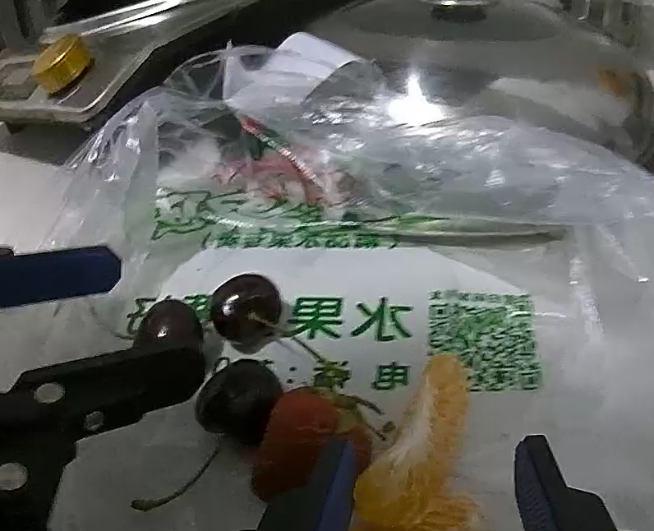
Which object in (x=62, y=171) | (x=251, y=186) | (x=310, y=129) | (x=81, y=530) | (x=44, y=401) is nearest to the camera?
(x=44, y=401)

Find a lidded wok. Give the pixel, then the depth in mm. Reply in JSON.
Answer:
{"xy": [491, 50], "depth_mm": 253}

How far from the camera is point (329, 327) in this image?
196 mm

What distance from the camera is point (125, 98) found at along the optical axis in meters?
0.273

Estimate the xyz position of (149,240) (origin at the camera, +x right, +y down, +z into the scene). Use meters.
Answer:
(-0.090, -0.014, 0.245)

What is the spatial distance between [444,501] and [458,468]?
2.5 centimetres

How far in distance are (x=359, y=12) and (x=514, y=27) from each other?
0.102 metres

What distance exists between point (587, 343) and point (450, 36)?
7.56 inches

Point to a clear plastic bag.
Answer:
(524,239)

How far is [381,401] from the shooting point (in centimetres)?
16.8

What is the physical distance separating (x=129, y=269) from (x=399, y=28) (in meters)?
0.201

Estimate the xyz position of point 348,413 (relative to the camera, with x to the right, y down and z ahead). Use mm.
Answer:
(5, 41, 138)

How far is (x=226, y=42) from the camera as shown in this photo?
0.332 meters

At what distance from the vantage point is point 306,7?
15.41 inches

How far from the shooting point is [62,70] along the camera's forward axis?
0.873 feet

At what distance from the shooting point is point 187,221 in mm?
241

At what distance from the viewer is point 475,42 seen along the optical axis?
25.7 centimetres

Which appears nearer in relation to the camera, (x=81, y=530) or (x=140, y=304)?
(x=81, y=530)

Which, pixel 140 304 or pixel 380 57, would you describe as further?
pixel 380 57

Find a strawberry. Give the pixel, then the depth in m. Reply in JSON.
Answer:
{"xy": [298, 445], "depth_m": 0.131}
